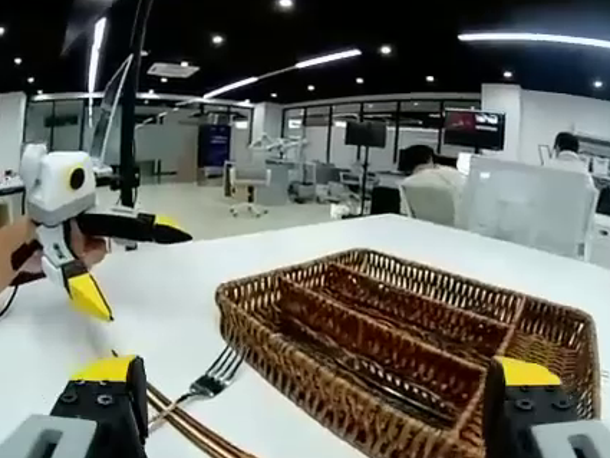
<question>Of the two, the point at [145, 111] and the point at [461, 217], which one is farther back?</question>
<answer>Checking the point at [145, 111] against the point at [461, 217], the farther from the camera turns out to be the point at [145, 111].</answer>
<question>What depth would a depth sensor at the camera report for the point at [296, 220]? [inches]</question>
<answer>The distance between the camera and the point at [296, 220] comes out to 162.2 in.</answer>
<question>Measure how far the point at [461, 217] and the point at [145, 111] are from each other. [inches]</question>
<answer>The point at [461, 217] and the point at [145, 111] are 235.2 in apart.</answer>
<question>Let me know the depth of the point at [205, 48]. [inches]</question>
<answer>From where the picture was taken, the point at [205, 48] is about 157.3 in away.</answer>
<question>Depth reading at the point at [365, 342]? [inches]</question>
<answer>The photo places the point at [365, 342] at a depth of 10.2 in.</answer>
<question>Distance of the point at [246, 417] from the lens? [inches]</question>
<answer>The estimated depth of the point at [246, 417] from the camera is 7.9 in.</answer>
